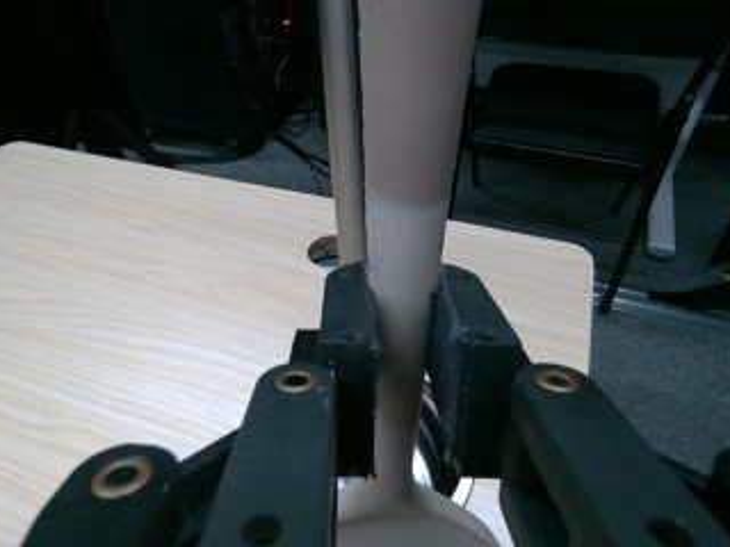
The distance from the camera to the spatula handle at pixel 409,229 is 0.08 meters.
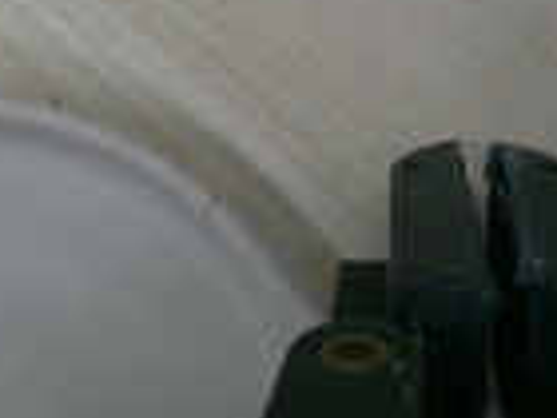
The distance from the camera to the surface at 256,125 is 0.12 meters.
